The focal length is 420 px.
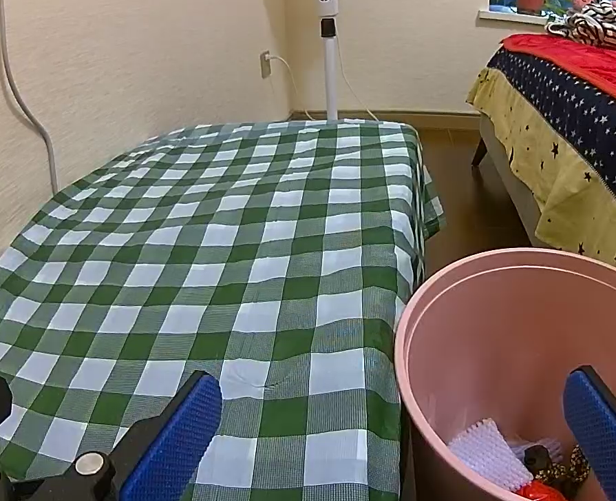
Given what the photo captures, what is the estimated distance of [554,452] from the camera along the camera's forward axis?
0.360 metres

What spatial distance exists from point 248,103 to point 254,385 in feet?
3.760

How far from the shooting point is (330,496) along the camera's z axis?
0.577 ft

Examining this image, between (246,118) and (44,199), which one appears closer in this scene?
(44,199)

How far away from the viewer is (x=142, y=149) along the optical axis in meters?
0.676

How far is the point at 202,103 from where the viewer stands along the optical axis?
3.128 feet

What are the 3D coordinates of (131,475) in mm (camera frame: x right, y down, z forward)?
(-37, 43, 70)

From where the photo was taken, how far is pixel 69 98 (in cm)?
52.6

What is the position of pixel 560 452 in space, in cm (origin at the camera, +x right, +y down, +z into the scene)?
(26.1, 22.0, 35.7)

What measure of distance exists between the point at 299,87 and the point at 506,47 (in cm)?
91.2

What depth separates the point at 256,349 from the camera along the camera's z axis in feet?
0.895

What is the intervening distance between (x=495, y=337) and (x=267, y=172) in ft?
1.099

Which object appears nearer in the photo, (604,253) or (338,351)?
(338,351)

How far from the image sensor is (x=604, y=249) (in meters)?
0.375

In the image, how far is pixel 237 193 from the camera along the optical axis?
470mm

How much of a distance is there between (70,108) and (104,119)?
0.288 ft

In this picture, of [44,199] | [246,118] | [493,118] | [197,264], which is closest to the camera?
[197,264]

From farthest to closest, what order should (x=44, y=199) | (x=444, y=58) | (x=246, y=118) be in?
(x=444, y=58), (x=246, y=118), (x=44, y=199)

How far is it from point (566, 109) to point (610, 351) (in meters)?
0.375

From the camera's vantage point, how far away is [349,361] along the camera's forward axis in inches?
9.66

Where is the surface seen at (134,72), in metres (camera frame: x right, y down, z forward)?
(-0.327, -0.316, 0.675)

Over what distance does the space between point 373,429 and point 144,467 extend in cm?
15.7

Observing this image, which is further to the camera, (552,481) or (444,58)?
(444,58)
